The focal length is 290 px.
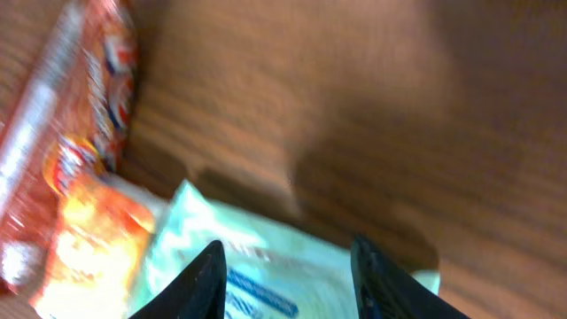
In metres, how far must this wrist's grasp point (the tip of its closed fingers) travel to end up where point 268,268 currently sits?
0.021

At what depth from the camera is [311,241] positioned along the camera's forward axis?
12.1 cm

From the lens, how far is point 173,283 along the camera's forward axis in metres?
0.065

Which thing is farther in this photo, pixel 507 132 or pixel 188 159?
pixel 188 159

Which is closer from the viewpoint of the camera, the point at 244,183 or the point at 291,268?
the point at 291,268

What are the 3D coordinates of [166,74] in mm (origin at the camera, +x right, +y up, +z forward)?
(-65, 47, 162)

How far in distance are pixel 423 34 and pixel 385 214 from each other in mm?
86

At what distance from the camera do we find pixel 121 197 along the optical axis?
13.3 centimetres

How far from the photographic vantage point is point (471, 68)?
128mm

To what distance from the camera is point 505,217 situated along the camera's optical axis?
0.122 m

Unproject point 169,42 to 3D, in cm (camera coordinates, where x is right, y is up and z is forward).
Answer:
(-6.3, 6.6, 16.3)

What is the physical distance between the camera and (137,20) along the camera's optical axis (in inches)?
6.63

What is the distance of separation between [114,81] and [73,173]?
0.164ft

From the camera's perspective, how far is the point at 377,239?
133 millimetres

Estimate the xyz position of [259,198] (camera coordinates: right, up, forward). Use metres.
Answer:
(-0.011, -0.020, 0.147)

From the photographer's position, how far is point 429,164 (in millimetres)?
130

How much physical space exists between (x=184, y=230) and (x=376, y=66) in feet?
0.386

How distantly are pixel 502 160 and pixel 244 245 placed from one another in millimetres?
117

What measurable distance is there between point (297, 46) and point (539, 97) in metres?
0.110

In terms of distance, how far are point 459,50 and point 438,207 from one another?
72 millimetres

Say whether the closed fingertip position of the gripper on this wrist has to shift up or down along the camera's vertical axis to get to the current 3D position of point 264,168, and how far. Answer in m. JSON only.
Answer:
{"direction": "up", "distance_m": 0.029}

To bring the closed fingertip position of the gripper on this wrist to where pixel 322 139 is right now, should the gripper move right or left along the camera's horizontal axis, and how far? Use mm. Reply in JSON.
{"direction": "right", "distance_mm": 21}

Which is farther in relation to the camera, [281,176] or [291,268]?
[281,176]

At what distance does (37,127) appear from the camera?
5.44 inches

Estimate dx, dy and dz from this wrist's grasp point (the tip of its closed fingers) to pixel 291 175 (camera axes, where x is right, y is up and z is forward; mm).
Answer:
(5, 26, 49)
